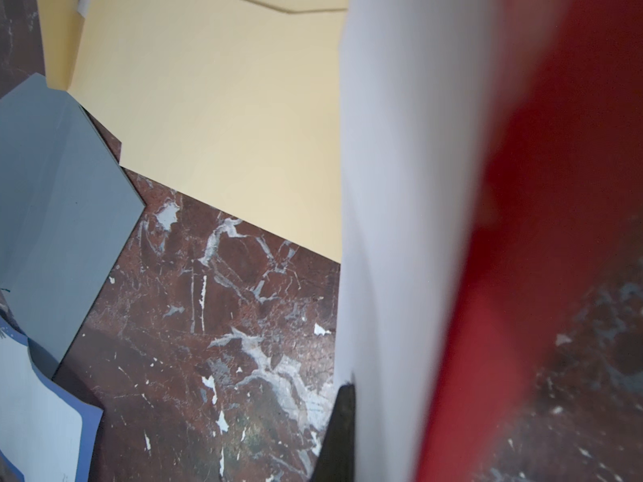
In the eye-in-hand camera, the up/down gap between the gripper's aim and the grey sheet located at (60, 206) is 0.7 inches up.
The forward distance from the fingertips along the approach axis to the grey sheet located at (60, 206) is 5.4 inches.
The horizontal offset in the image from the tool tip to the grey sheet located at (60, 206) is 9.2 inches left.
